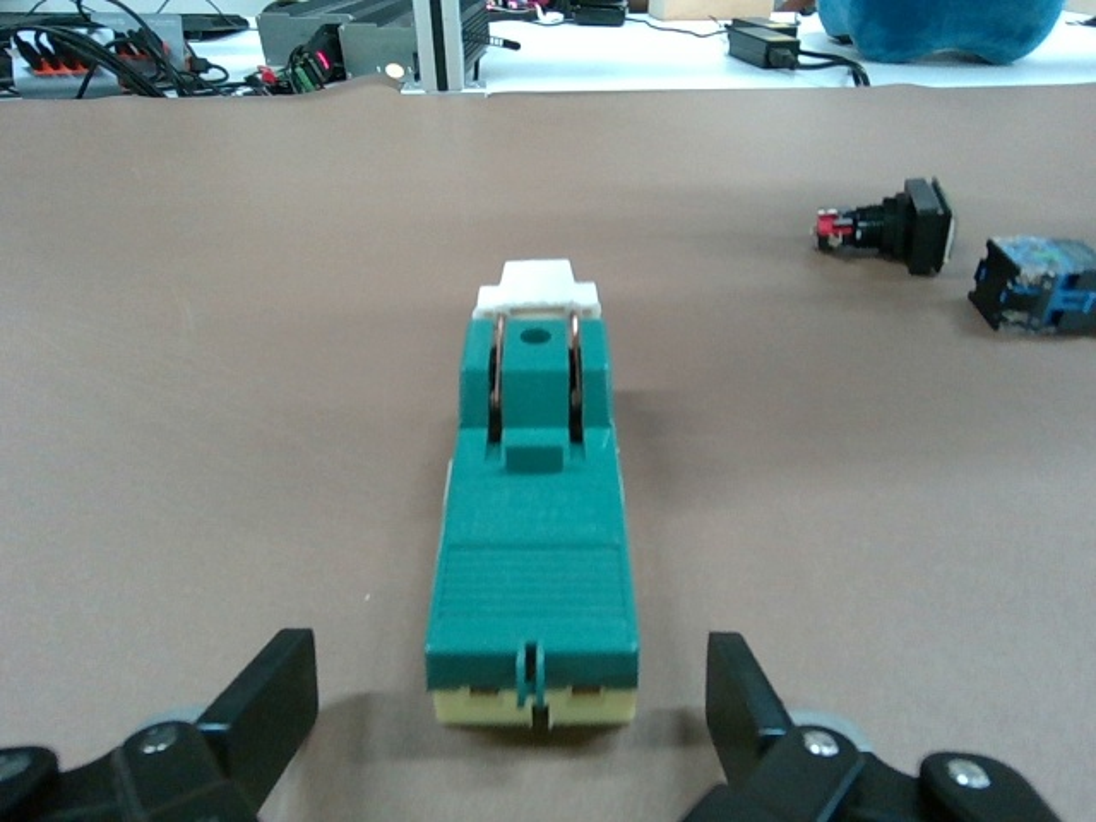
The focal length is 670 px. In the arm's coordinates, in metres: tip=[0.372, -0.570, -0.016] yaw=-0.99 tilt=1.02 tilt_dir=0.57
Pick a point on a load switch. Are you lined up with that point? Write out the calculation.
Load switch: pixel (533, 523)
Where the gripper would land if it went straight down: (511, 669)
Error right in the image ≈ 0.005 m
Error up in the image ≈ 0.016 m
Image right, in the arm's axes = (cos(yaw), sin(yaw)) = (cos(-0.99), sin(-0.99)) = (0.549, -0.836)
Image up, in the arm's axes = (-sin(yaw), cos(yaw)) = (0.836, 0.549)
Move = error right × image right + error up × image up = 0.005 × (0.549, -0.836) + 0.016 × (0.836, 0.549) = (0.016, 0.005) m
New position = tip + move = (0.372, -0.570) + (0.016, 0.005) = (0.388, -0.565) m
Distance to move = √(0.016² + 0.005²) = 0.017 m
Lined up (within 0.02 m)? 0.017 < 0.02, so yes
